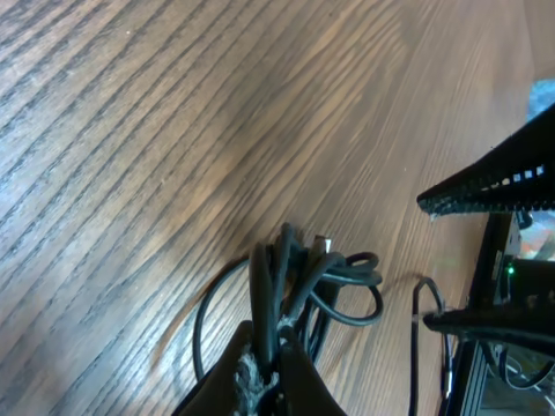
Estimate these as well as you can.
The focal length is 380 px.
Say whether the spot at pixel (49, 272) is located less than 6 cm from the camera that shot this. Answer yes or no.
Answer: no
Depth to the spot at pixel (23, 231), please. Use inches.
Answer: 4.7 in
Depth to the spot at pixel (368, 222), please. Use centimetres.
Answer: 28.2 cm
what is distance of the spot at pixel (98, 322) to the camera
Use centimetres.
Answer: 13.8 cm
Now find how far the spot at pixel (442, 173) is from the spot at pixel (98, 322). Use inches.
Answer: 14.1 in
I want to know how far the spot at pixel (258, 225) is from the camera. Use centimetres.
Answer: 19.8 cm
